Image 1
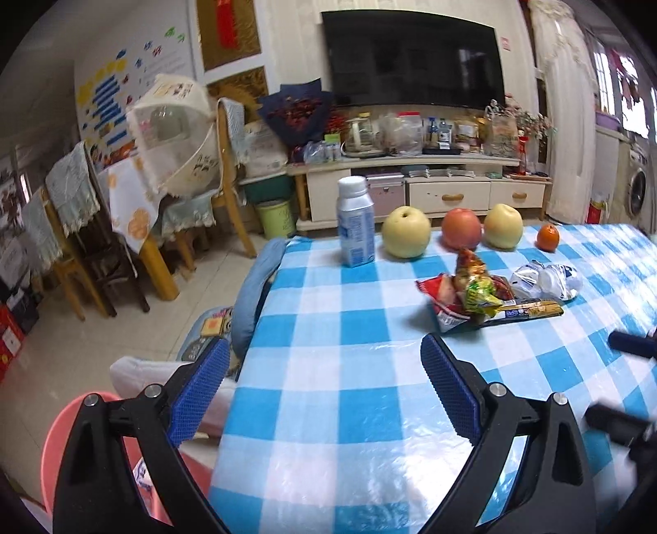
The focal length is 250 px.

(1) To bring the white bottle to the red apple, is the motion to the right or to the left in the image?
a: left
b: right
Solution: b: right
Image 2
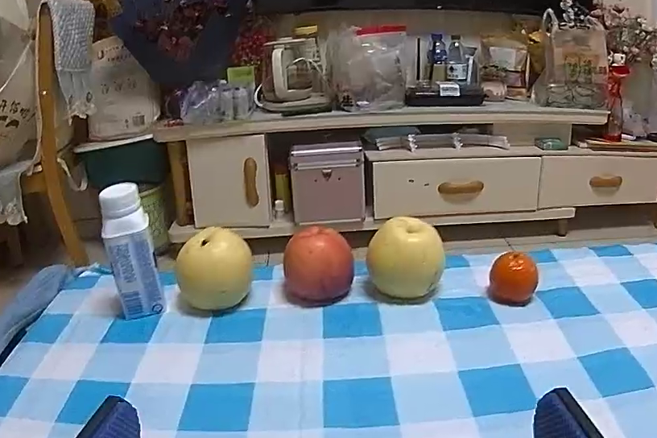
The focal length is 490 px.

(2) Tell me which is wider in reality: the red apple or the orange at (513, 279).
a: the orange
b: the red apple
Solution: b: the red apple
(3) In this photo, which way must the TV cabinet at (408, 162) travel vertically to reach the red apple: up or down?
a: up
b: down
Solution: b: down
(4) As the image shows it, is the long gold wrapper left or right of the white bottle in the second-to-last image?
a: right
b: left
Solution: a: right
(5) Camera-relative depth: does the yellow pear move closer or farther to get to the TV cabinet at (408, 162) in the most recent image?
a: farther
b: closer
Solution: a: farther
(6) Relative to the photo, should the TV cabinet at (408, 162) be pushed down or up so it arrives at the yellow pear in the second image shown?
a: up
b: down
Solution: b: down
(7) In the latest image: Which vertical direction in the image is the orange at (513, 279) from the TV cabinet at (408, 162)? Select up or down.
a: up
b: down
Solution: b: down
